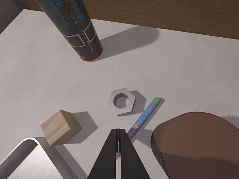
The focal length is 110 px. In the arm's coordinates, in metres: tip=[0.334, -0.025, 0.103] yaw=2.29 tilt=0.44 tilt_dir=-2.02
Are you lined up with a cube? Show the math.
Cube: at (60, 127)
Going straight down, the gripper lands at: (120, 132)
Offset right in the image: about -0.078 m
Offset up in the image: about 0.006 m
Image right, in the arm's axes = (cos(yaw), sin(yaw)) = (cos(2.29), sin(2.29)) = (-0.659, 0.752)
Image up, in the arm's axes = (-sin(yaw), cos(yaw)) = (-0.752, -0.659)
Move = offset right * image right + offset up * image up = -0.078 * (-0.659, 0.752) + 0.006 * (-0.752, -0.659) = (0.047, -0.063) m
Target = tip + move = (0.334, -0.025) + (0.047, -0.063) = (0.381, -0.088) m
Length of the move = sqrt(0.047^2 + (-0.063)^2) = 0.079 m
Lined up (within 0.02 m)? 0.079 >= 0.02, so no
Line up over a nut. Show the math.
Nut: at (118, 95)
Going straight down, the gripper lands at: (120, 132)
Offset right in the image: about 0.000 m
Offset up in the image: about 0.056 m
Image right, in the arm's axes = (cos(yaw), sin(yaw)) = (cos(2.29), sin(2.29)) = (-0.659, 0.752)
Image up, in the arm's axes = (-sin(yaw), cos(yaw)) = (-0.752, -0.659)
Move = offset right * image right + offset up * image up = 0.000 * (-0.659, 0.752) + 0.056 * (-0.752, -0.659) = (-0.042, -0.037) m
Target = tip + move = (0.334, -0.025) + (-0.042, -0.037) = (0.292, -0.062) m
Length of the move = sqrt((-0.042)^2 + (-0.037)^2) = 0.056 m
Lined up to begin with (within 0.02 m)? 0.056 >= 0.02, so no
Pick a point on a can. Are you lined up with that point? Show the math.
Can: at (74, 26)
Going straight down, the gripper lands at: (120, 132)
Offset right in the image: about -0.050 m
Offset up in the image: about 0.138 m
Image right, in the arm's axes = (cos(yaw), sin(yaw)) = (cos(2.29), sin(2.29)) = (-0.659, 0.752)
Image up, in the arm's axes = (-sin(yaw), cos(yaw)) = (-0.752, -0.659)
Move = offset right * image right + offset up * image up = -0.050 * (-0.659, 0.752) + 0.138 * (-0.752, -0.659) = (-0.071, -0.129) m
Target = tip + move = (0.334, -0.025) + (-0.071, -0.129) = (0.263, -0.154) m
Length of the move = sqrt((-0.071)^2 + (-0.129)^2) = 0.147 m
Lined up (within 0.02 m)? 0.147 >= 0.02, so no
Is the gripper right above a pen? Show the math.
Pen: at (142, 119)
Going straight down, the gripper lands at: (120, 132)
Offset right in the image: about 0.034 m
Offset up in the image: about 0.016 m
Image right, in the arm's axes = (cos(yaw), sin(yaw)) = (cos(2.29), sin(2.29)) = (-0.659, 0.752)
Image up, in the arm's axes = (-sin(yaw), cos(yaw)) = (-0.752, -0.659)
Move = offset right * image right + offset up * image up = 0.034 * (-0.659, 0.752) + 0.016 * (-0.752, -0.659) = (-0.034, 0.015) m
Target = tip + move = (0.334, -0.025) + (-0.034, 0.015) = (0.300, -0.010) m
Length of the move = sqrt((-0.034)^2 + 0.015^2) = 0.037 m
Lined up (within 0.02 m)? 0.037 >= 0.02, so no
